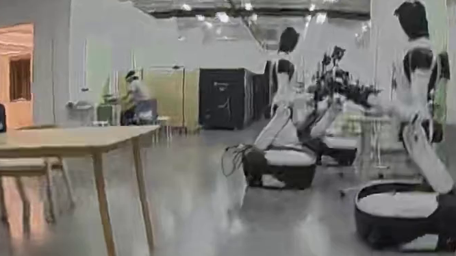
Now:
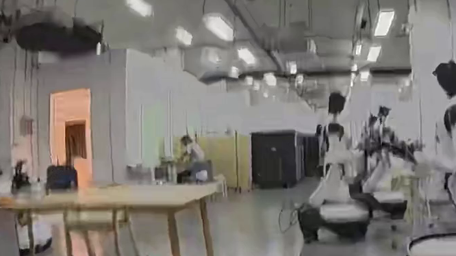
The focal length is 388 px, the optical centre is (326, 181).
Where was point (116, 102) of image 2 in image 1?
[60, 36]
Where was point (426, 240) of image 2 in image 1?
[377, 192]
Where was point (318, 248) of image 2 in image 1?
[263, 194]
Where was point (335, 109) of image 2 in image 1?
[287, 47]
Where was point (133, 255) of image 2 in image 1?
[67, 202]
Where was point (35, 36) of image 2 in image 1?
out of view
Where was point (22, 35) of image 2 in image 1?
out of view
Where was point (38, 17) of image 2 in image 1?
out of view
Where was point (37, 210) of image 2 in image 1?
out of view
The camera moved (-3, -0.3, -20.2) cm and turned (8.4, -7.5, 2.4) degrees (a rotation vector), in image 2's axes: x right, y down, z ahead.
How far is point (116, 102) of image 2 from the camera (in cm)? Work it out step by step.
In image 1: (60, 36)
Lens distortion: too large to triangulate
Depth by eye ≈ 639.3 cm
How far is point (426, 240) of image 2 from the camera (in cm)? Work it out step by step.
In image 1: (377, 192)
Lens distortion: small
Corrected for the turn = (377, 192) rotated by (-8.4, 7.5, -2.4) degrees = (433, 247)
Parallax in x = 433 − 426 = 7 px, too small to triangulate
Depth by eye ≈ 255.3 cm
